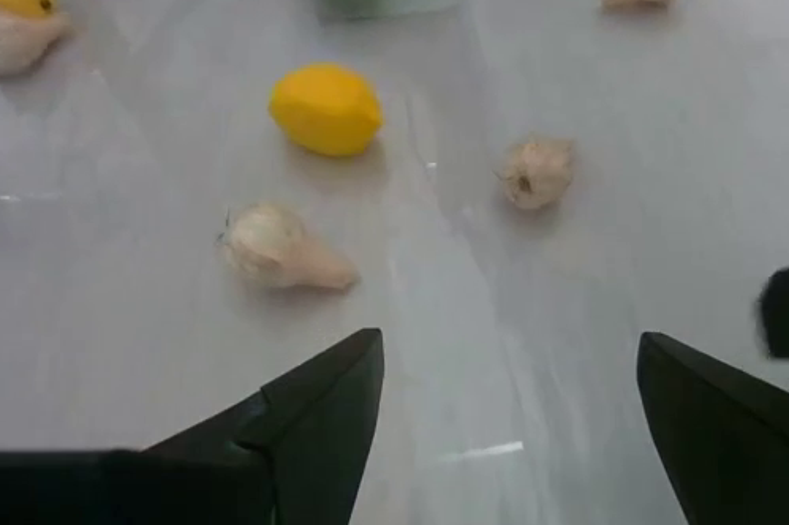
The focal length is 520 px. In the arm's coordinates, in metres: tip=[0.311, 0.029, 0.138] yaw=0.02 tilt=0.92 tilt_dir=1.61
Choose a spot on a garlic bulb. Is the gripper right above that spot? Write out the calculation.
Garlic bulb: pixel (280, 258)
Spot straight below the gripper: (499, 471)
Offset right in the picture ≈ -0.102 m
Offset up in the picture ≈ 0.089 m
Picture right, in the arm's axes = (cos(yaw), sin(yaw)) = (cos(0.02), sin(0.02)) = (1.000, 0.020)
Picture up, in the arm's axes = (-sin(yaw), cos(yaw)) = (-0.020, 1.000)
Move = offset right · picture right + offset up · picture up = -0.102 · (1.000, 0.020) + 0.089 · (-0.020, 1.000) = (-0.104, 0.087) m
New position = tip + move = (0.311, 0.029) + (-0.104, 0.087) = (0.207, 0.116) m
Distance to move = √((-0.104)² + 0.087²) = 0.136 m
Lined up (within 0.02 m)? 0.136 ≥ 0.02, so no
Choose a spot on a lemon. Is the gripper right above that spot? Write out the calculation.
Lemon: pixel (323, 106)
Spot straight below the gripper: (499, 471)
Offset right in the picture ≈ -0.094 m
Offset up in the picture ≈ 0.182 m
Picture right, in the arm's axes = (cos(yaw), sin(yaw)) = (cos(0.02), sin(0.02)) = (1.000, 0.020)
Picture up, in the arm's axes = (-sin(yaw), cos(yaw)) = (-0.020, 1.000)
Move = offset right · picture right + offset up · picture up = -0.094 · (1.000, 0.020) + 0.182 · (-0.020, 1.000) = (-0.098, 0.180) m
New position = tip + move = (0.311, 0.029) + (-0.098, 0.180) = (0.213, 0.209) m
Distance to move = √((-0.098)² + 0.180²) = 0.205 m
Lined up (within 0.02 m)? 0.205 ≥ 0.02, so no
